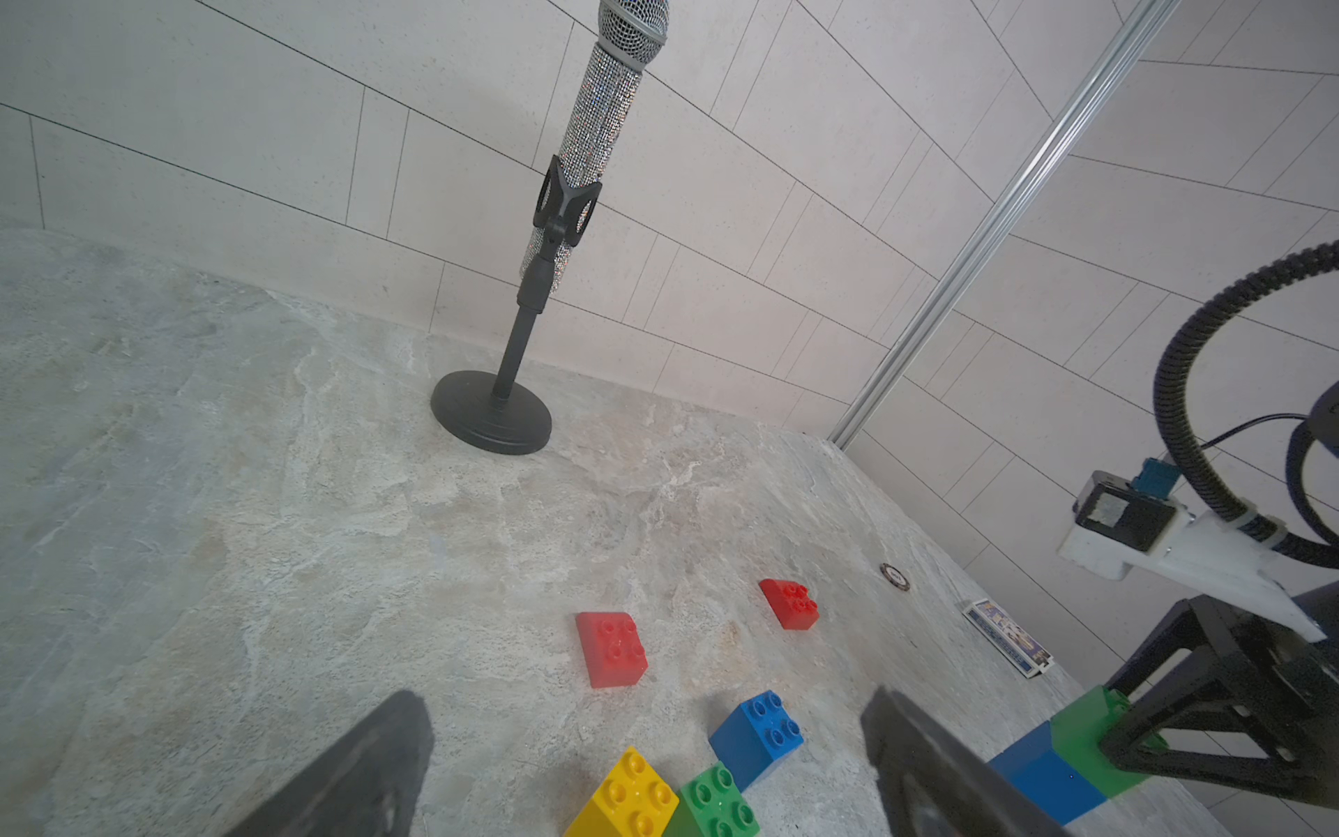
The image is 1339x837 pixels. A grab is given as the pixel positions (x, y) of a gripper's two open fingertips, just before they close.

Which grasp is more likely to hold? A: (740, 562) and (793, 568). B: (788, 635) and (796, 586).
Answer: B

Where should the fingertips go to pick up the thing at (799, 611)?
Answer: [[753, 597], [822, 611]]

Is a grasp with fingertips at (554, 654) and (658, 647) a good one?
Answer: Yes

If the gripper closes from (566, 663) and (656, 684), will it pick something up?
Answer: Yes

